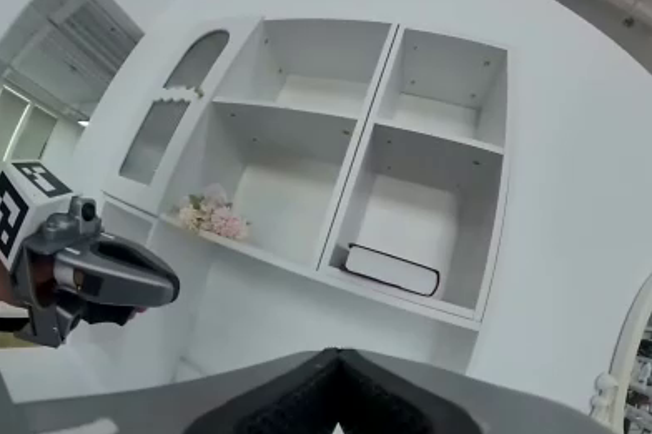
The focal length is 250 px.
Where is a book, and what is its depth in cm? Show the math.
Location: (390, 271)
Opposite edges: (346, 256), (439, 286)
Span in pixels = √((439 − 346)² + (286 − 256)²) = 98 px
Actual span ≈ 15.9 cm
Depth = focal length × actual span ÷ span in pixels = 250 × 15.9 ÷ 98 = 40.6 cm
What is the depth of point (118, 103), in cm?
101.8
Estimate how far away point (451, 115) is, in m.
0.69
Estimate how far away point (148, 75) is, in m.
1.01
